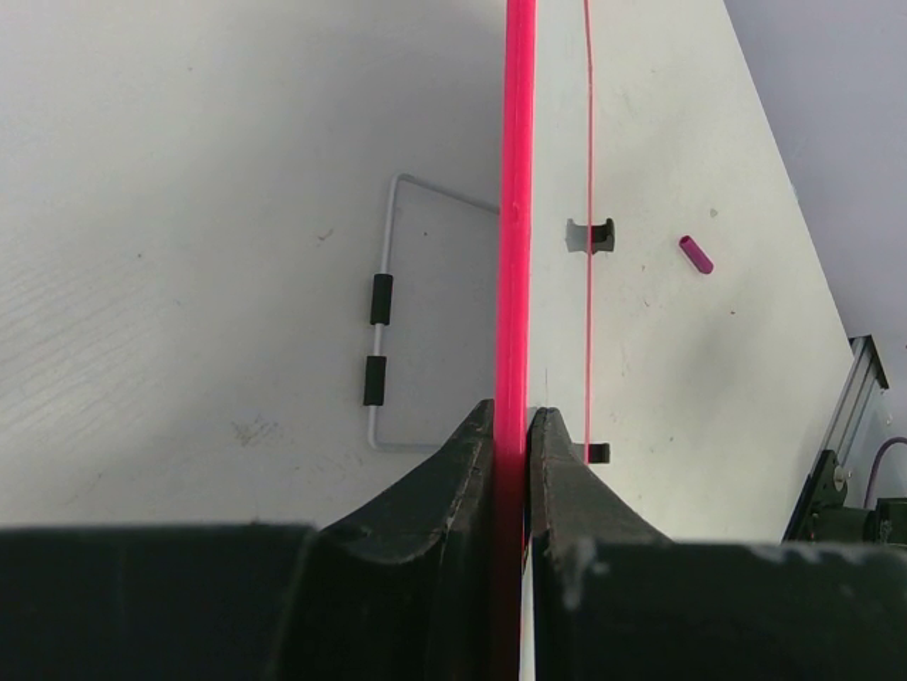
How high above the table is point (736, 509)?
It's 0.0 centimetres up.
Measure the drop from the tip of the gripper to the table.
The tips are 18.3 centimetres up.
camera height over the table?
It's 29.6 centimetres up.
